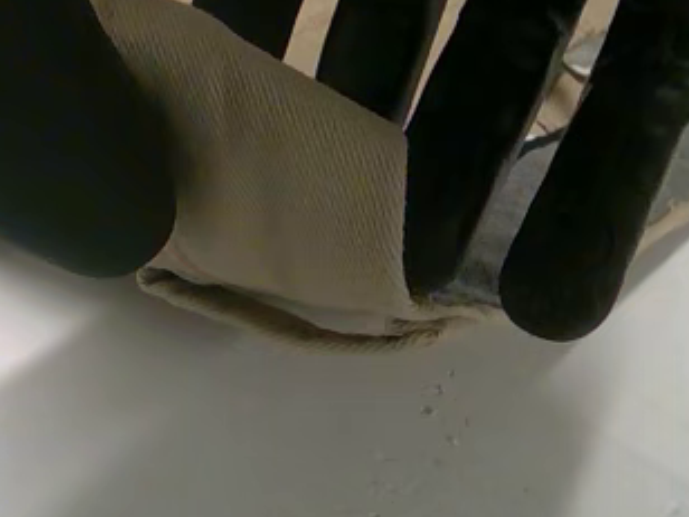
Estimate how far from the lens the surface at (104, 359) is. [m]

0.149 m

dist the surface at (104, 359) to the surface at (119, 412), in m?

0.012 m

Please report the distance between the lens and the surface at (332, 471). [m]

0.144 m

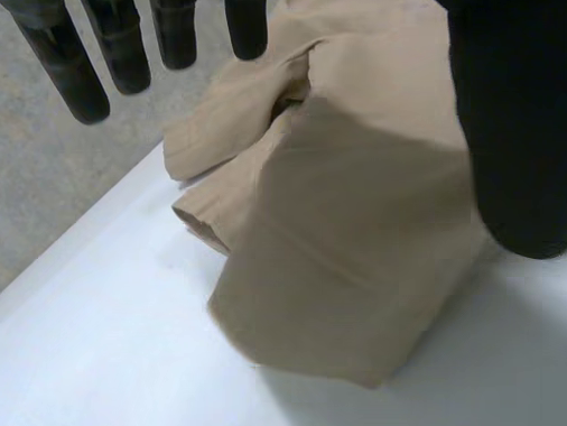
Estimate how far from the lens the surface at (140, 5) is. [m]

0.592 m

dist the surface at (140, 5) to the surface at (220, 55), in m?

0.131 m

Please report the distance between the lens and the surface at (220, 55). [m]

0.656 m

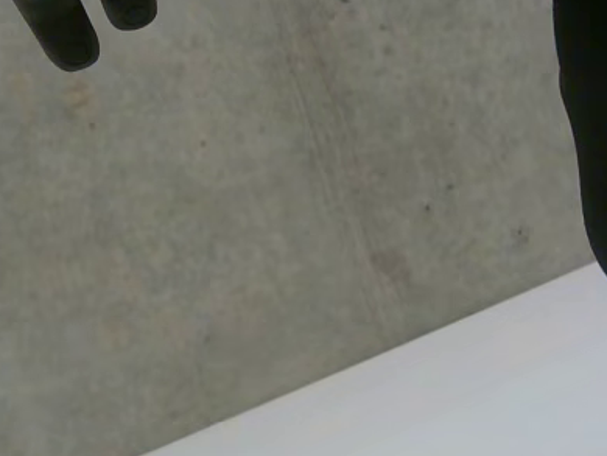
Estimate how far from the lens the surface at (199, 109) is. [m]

0.693 m

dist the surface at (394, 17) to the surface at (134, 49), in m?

0.308 m

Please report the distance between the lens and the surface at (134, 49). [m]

0.670 m

